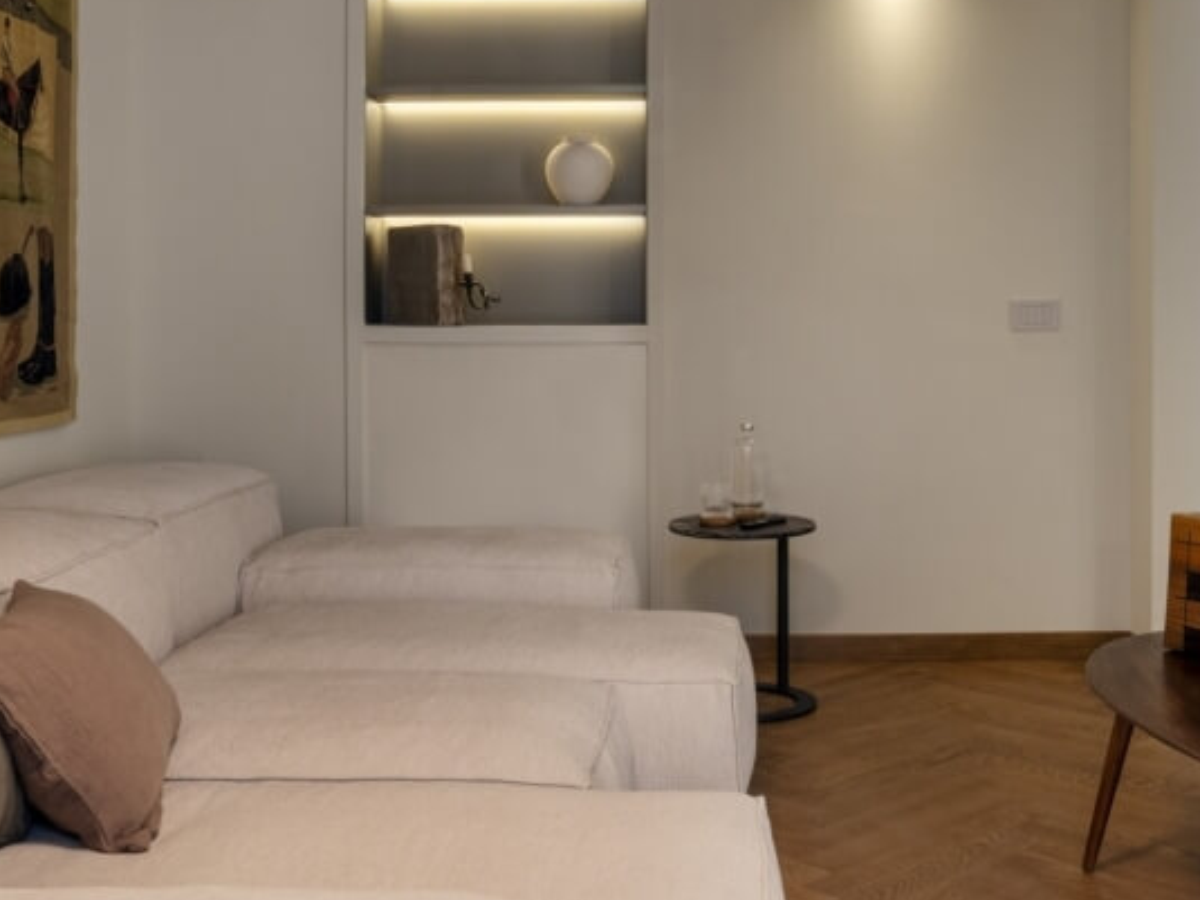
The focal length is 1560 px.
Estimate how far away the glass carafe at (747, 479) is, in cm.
465.2
